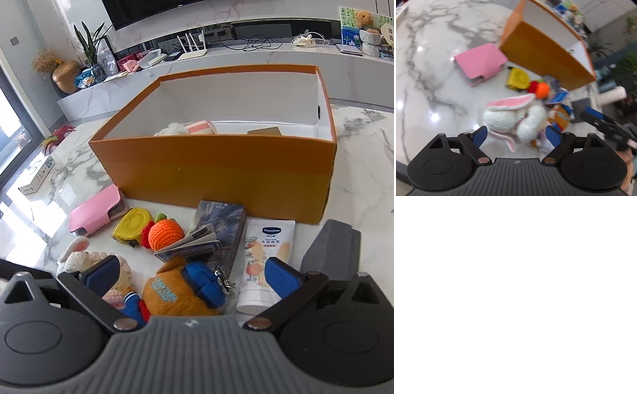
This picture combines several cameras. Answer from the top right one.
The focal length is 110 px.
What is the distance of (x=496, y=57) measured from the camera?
0.759 ft

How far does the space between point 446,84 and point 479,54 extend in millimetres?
92

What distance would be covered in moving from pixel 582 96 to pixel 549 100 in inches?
10.54

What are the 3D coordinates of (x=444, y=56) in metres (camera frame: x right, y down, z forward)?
(-0.156, -0.094, 0.191)

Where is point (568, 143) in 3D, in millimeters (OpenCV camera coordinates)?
(41, 35, 78)

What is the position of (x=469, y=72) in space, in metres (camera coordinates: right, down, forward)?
(-0.088, -0.052, 0.191)

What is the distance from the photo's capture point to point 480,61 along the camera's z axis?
21.2cm

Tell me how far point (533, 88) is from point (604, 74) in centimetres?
252.4

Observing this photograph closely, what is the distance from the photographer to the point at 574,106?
334 mm

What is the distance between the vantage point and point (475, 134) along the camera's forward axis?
0.104 m

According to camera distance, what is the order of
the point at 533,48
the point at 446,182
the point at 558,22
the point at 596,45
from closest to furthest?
1. the point at 446,182
2. the point at 533,48
3. the point at 558,22
4. the point at 596,45

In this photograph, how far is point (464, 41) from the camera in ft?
0.739

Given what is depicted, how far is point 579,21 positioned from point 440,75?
72.94 inches

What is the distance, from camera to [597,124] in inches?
6.44

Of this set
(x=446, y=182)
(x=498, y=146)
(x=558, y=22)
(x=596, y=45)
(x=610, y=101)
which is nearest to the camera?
(x=446, y=182)

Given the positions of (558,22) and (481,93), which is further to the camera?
(558,22)

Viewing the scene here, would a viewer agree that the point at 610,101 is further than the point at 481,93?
Yes

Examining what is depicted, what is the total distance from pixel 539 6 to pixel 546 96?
30.8 centimetres

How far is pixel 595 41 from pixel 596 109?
66.21 inches

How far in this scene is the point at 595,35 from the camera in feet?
4.477

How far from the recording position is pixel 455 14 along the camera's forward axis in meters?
0.227

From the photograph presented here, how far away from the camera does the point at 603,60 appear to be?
1858 millimetres

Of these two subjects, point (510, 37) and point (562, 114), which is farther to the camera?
point (562, 114)
